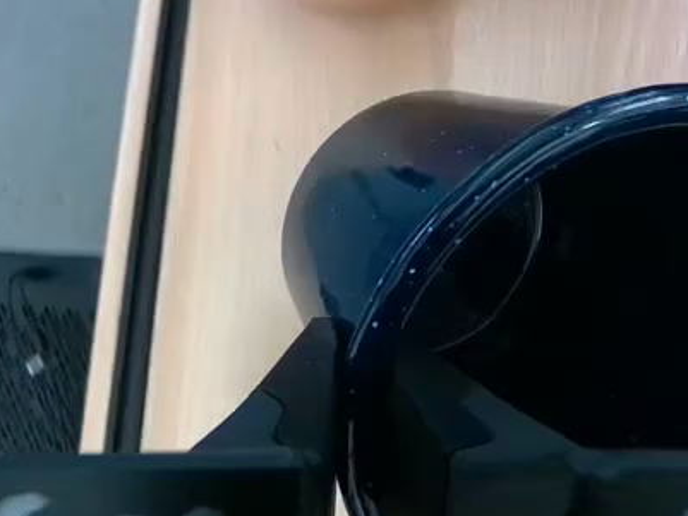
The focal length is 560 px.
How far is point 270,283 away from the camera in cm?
20.7

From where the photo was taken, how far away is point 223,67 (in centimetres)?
21.4

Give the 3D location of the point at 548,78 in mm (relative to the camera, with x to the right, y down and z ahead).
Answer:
(72, -65, 204)

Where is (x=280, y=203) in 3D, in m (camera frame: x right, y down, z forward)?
(-0.024, -0.021, 0.208)

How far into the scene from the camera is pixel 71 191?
3.882ft

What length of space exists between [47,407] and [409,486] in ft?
2.153

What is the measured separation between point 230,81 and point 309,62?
3.2 cm

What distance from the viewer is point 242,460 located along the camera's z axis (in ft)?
0.116

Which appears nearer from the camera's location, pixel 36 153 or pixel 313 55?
pixel 313 55

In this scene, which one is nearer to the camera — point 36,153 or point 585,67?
point 585,67

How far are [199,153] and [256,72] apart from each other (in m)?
0.038

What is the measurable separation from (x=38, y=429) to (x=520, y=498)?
696 millimetres

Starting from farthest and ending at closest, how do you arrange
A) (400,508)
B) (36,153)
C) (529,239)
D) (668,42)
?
(36,153), (668,42), (529,239), (400,508)

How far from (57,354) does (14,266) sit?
0.117m

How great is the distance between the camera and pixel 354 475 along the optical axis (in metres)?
0.089

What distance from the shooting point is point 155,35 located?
34.8cm

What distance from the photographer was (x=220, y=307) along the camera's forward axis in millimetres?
207

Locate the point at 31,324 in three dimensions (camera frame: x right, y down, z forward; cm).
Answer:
(-36.3, 7.8, 61.6)

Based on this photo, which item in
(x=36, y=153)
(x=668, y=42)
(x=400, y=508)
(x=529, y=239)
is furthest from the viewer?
(x=36, y=153)

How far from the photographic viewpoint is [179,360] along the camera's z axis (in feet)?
0.681

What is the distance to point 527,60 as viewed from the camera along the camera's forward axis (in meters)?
0.205

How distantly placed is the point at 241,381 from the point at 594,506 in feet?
0.587

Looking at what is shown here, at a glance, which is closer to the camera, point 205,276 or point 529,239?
point 529,239
